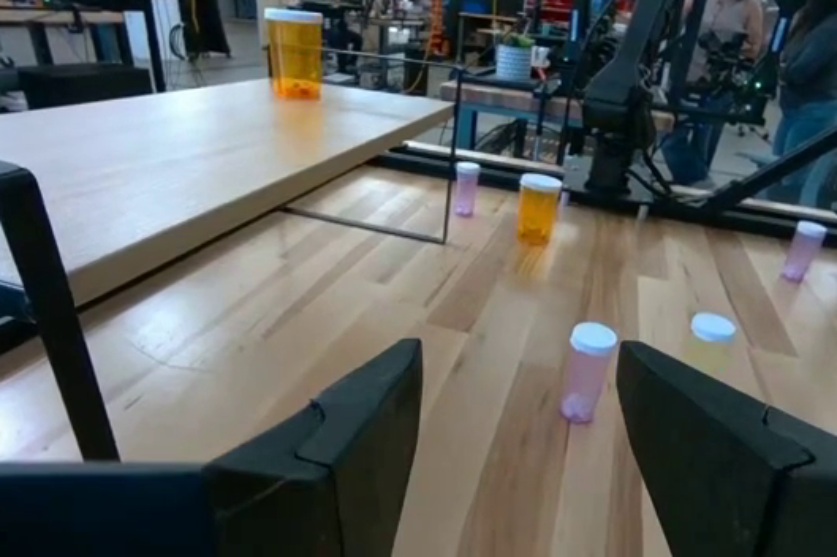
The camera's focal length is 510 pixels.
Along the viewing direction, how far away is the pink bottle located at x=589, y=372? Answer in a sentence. The camera is separated from the pink bottle located at x=589, y=372 by 308 mm.
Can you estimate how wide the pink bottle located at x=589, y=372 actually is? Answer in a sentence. Width-wise, the pink bottle located at x=589, y=372 comes in at 24 mm.
